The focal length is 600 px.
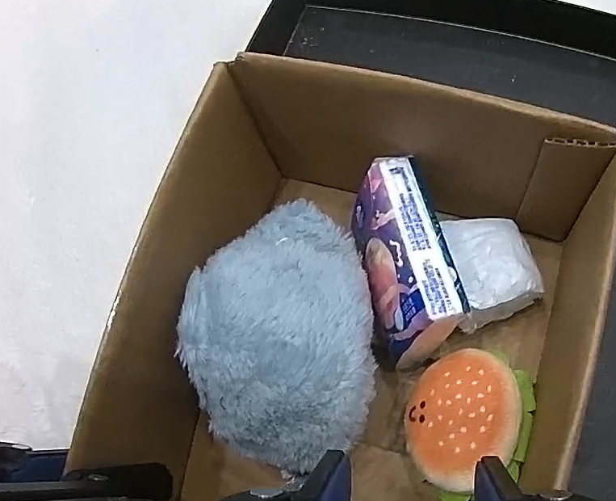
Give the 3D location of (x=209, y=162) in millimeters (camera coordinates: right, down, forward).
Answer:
(-38, -34, 226)

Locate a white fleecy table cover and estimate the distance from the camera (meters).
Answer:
(31, 111), 0.380 meters

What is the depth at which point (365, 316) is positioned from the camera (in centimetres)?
21.0

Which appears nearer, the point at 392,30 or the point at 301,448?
the point at 301,448

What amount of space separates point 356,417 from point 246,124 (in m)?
0.124

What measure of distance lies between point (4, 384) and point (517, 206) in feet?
0.935

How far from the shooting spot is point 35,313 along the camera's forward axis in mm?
318

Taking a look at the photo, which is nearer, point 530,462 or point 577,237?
point 530,462

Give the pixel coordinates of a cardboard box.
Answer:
(580, 306)

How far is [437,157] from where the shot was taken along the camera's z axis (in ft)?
0.776

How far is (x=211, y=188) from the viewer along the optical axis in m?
0.230

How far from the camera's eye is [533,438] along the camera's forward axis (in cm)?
20.5

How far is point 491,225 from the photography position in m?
0.244

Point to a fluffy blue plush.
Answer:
(278, 339)

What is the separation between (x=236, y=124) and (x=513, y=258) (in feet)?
0.406

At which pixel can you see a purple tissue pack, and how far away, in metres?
[408, 267], 0.217 metres

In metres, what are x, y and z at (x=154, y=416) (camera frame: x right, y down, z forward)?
(-0.061, 0.062, 0.223)

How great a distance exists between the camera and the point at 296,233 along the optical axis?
22.4cm

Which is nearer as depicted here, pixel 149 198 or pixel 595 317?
pixel 595 317

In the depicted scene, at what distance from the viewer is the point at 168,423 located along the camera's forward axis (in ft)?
0.769

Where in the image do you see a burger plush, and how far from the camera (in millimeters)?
(467, 420), 211 millimeters

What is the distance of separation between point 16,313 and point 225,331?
0.189 metres

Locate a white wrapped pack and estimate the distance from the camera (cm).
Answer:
[492,269], 23.2 cm
